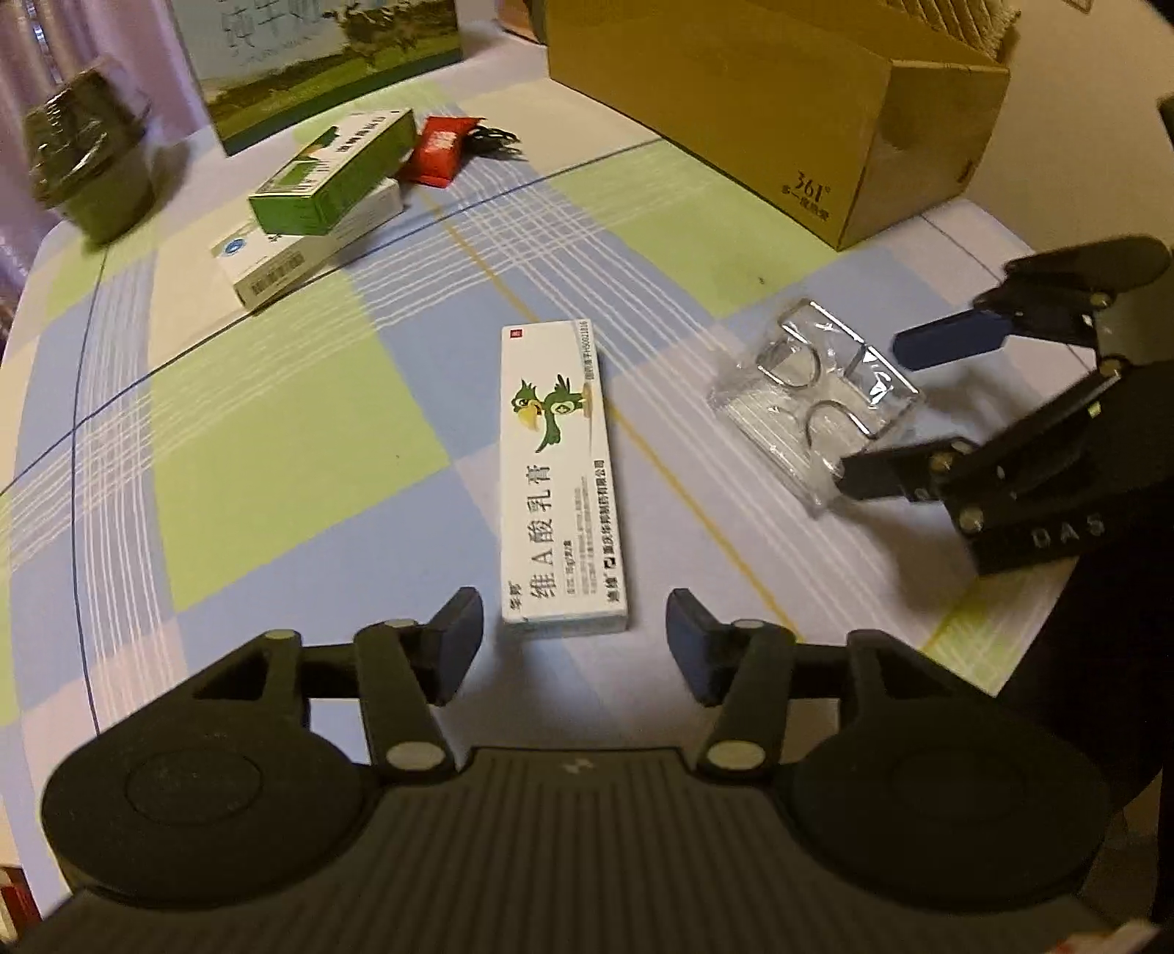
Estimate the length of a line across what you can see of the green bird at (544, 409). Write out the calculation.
Physical size ≈ 2.4 cm
Endpoints: (521, 422), (577, 391)
Apparent size = √((577 - 521)² + (422 - 391)²) = 64 px
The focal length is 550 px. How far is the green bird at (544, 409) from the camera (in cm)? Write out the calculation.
Depth = focal length · physical size / apparent size = 550 · 2.4 / 64 = 20.6 cm
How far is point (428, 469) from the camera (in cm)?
22.5
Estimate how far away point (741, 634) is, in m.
0.104
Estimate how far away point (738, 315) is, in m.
0.264
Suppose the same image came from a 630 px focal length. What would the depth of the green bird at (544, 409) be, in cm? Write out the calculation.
Depth = focal length · physical size / apparent size = 630 · 2.4 / 64 = 23.6 cm
